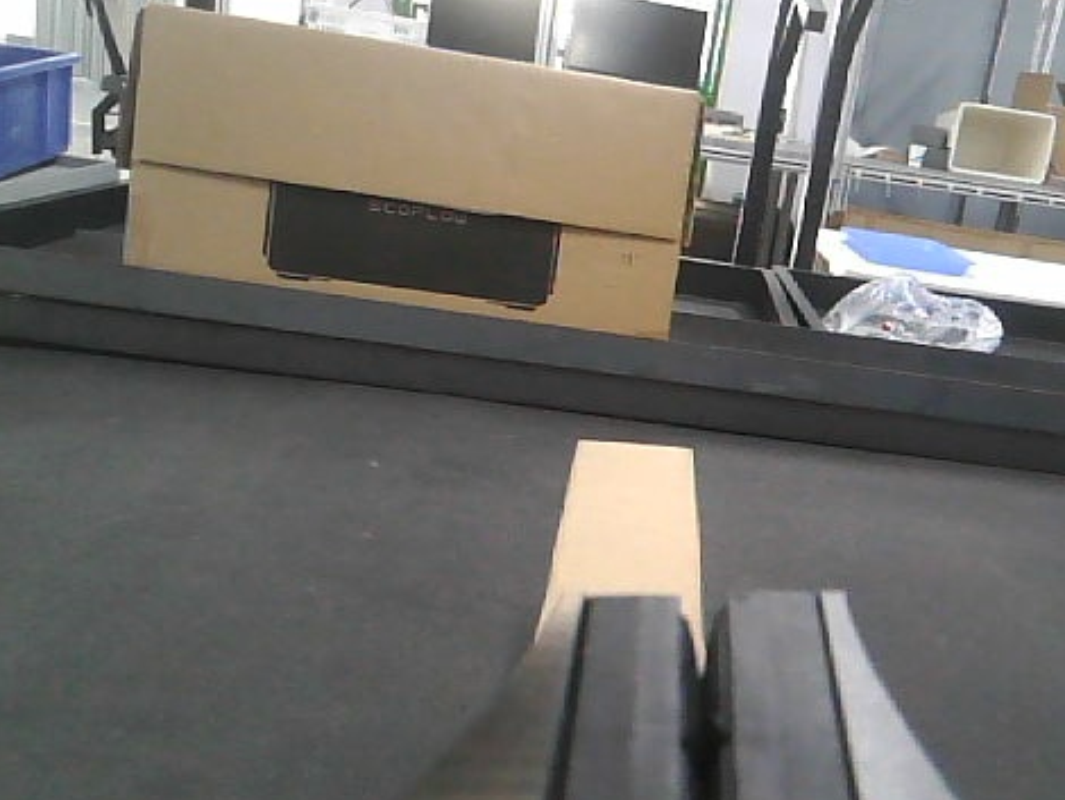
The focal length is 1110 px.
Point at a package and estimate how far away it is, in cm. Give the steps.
Pixel: (316, 159)
Edge pixels: (131, 132), (685, 216)
Span in the image = √((685 - 131)² + (216 - 132)²) = 560 px
Physical span ≈ 47.2 cm
Distance from the camera = focal length · physical span / span in the image = 1110 · 47.2 / 560 = 93.6 cm
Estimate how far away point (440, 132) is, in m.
0.960
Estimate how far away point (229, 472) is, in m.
0.777
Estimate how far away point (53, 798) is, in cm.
45.5
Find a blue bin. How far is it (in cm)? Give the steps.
Pixel: (23, 80)
Edge pixels: (30, 48), (30, 166)
Span in the image = 166 - 48 = 118 px
Physical span ≈ 19.4 cm
Distance from the camera = focal length · physical span / span in the image = 1110 · 19.4 / 118 = 182.5 cm
